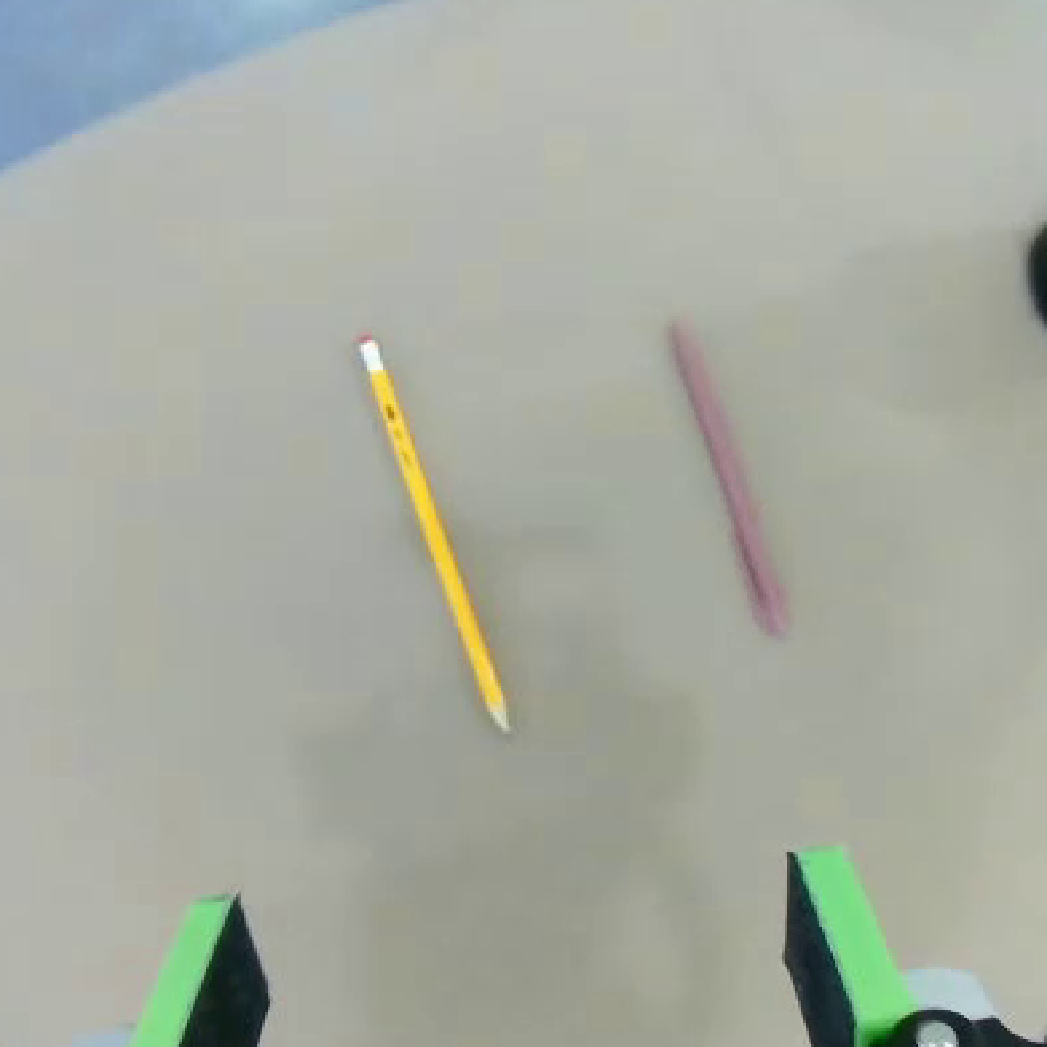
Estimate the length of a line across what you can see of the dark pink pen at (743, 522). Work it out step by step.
Actual size ≈ 14.4 cm
Opposite edges: (683, 326), (778, 635)
Apparent size = √((778 - 683)² + (635 - 326)²) = 323 px
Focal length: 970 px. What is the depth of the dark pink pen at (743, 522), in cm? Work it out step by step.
Distance = focal length · actual size / apparent size = 970 · 14.4 / 323 = 43.2 cm
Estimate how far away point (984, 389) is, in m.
0.41
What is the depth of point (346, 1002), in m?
0.42
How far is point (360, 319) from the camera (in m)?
0.42
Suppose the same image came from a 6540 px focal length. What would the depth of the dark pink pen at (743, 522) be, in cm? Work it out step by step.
Distance = focal length · actual size / apparent size = 6540 · 14.4 / 323 = 291.6 cm
